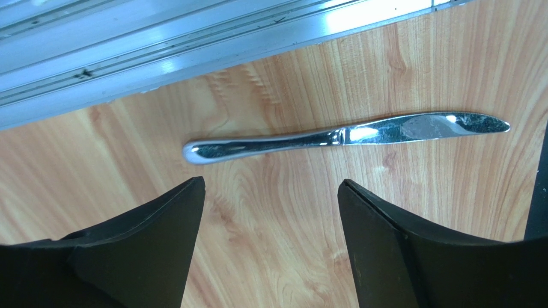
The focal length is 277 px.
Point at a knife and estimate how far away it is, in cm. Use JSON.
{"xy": [341, 136], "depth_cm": 16.2}
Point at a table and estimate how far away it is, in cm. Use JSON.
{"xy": [450, 192], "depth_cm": 17.8}
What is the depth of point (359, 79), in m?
0.147
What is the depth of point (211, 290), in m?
0.246
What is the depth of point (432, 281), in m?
0.061
